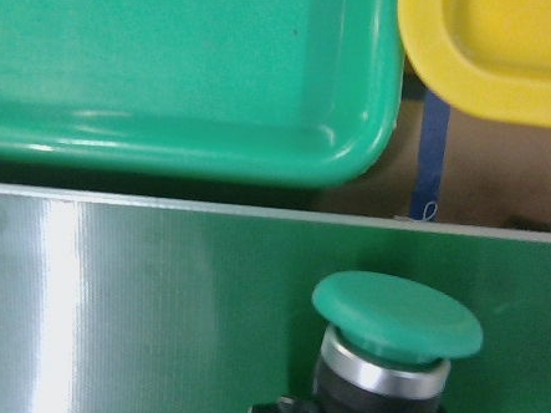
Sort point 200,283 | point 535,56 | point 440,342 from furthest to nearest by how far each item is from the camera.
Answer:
point 535,56, point 200,283, point 440,342

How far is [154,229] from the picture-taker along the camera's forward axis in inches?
6.22

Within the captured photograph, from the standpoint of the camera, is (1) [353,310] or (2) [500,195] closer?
(1) [353,310]

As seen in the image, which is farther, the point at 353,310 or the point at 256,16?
the point at 256,16

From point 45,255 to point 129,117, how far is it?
0.259 ft

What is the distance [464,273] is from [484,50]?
0.101 m

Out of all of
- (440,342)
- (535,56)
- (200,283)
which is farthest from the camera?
(535,56)

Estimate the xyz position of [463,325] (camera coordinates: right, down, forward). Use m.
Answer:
(0.043, 0.027, 0.129)

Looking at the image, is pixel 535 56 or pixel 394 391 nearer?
pixel 394 391

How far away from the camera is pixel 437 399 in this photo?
13.0 cm

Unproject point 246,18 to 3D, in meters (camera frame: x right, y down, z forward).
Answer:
(-0.011, -0.070, 0.220)

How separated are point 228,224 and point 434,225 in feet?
0.186

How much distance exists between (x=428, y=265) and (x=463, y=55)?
0.255ft

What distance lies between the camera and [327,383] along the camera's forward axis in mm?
132

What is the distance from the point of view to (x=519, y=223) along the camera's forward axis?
0.720 ft

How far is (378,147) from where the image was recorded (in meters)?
0.197

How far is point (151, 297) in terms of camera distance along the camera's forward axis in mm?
160

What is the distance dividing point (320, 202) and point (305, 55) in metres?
0.056

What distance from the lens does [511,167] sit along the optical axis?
21.9cm

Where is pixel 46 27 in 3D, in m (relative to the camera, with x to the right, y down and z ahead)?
(-0.086, -0.067, 0.225)

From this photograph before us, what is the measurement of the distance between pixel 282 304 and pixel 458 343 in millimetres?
51

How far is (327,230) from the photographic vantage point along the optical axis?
0.508ft

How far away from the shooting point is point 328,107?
0.219m
